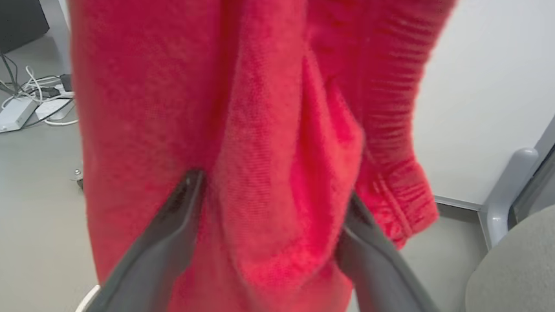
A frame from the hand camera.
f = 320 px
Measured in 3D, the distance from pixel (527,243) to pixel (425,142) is 28.8 centimetres.
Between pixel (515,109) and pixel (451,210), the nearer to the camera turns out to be pixel (515,109).
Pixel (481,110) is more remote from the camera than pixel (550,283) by 25.0 centimetres.
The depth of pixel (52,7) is 194.7 centimetres.
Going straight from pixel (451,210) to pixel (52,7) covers 246.2 centimetres.
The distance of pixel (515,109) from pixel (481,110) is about 5.2 centimetres.
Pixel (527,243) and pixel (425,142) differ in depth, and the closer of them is pixel (527,243).
